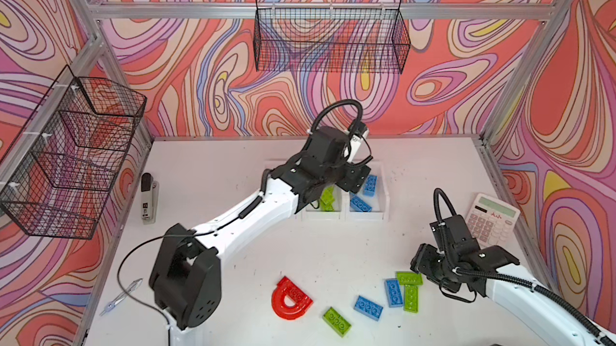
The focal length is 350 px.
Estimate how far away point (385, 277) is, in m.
0.926
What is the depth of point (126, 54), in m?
1.028
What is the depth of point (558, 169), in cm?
93.7
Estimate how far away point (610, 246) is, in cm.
77.5
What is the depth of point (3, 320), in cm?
66.1
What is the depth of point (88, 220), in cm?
65.5
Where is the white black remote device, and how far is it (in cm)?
(149, 188), 104.3 cm
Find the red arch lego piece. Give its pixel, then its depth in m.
(288, 302), 0.864 m
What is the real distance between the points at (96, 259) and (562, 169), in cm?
126.3
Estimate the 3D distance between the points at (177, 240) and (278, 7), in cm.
66.6
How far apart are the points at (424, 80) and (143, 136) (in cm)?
96.0
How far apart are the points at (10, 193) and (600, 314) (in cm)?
125.0
